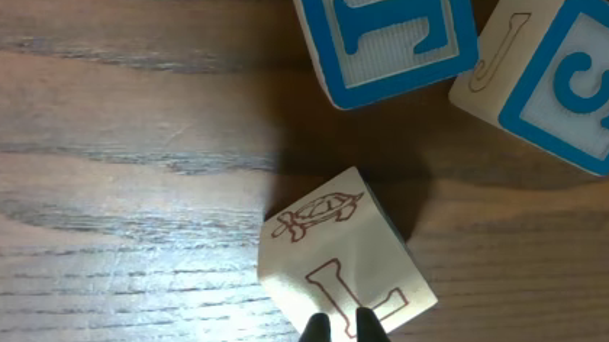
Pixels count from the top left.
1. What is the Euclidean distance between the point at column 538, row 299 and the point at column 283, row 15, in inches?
approx. 4.5 in
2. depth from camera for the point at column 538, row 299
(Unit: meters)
approx. 0.142 m
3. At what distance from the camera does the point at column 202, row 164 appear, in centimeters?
approx. 12.5 cm
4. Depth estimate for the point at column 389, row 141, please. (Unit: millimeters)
approx. 125 mm
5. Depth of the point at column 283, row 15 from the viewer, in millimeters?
approx. 114 mm
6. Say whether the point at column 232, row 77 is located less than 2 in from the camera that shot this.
no
